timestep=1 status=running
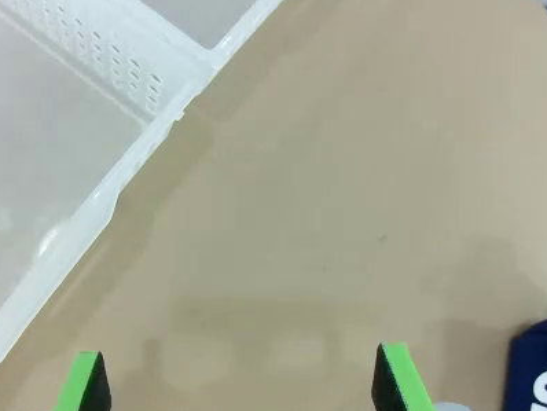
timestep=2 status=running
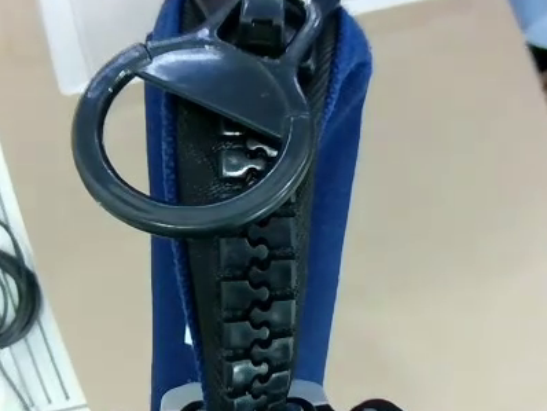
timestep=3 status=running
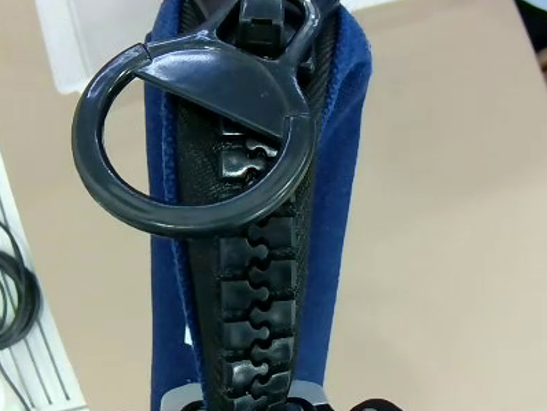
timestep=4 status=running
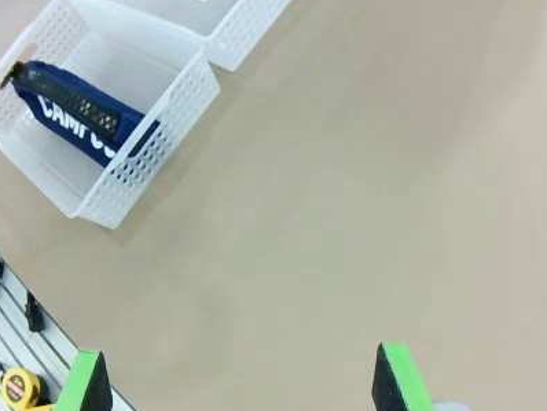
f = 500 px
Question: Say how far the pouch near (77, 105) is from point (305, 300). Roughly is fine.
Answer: ~302 mm

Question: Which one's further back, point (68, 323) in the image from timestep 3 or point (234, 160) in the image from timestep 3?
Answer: Point (68, 323) in the image from timestep 3

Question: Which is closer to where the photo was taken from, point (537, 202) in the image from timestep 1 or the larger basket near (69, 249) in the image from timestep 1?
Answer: The larger basket near (69, 249) in the image from timestep 1

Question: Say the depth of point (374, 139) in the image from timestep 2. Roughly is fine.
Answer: ~506 mm

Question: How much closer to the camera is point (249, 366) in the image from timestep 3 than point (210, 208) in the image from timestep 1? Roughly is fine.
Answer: 181 mm

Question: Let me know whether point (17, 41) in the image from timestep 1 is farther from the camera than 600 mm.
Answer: No

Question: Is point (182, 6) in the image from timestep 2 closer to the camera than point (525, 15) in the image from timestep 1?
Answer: Yes

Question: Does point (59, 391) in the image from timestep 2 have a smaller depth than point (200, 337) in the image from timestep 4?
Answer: No

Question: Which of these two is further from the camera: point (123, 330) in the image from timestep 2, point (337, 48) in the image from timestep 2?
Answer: Point (123, 330) in the image from timestep 2

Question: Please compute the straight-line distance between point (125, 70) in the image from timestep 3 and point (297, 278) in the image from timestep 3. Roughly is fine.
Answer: ~46 mm

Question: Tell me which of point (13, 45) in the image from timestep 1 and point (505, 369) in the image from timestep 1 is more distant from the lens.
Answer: Point (505, 369) in the image from timestep 1

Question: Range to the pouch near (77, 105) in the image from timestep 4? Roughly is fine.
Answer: ~484 mm

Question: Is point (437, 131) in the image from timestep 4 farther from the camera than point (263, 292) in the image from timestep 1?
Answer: Yes

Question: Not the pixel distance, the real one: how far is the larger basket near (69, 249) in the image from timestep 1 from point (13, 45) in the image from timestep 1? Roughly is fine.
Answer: ~153 mm

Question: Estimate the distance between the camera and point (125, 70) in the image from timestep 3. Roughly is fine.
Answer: ~80 mm

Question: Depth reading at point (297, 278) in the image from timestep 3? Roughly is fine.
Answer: ~84 mm

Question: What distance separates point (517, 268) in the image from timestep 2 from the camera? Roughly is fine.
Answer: ~518 mm

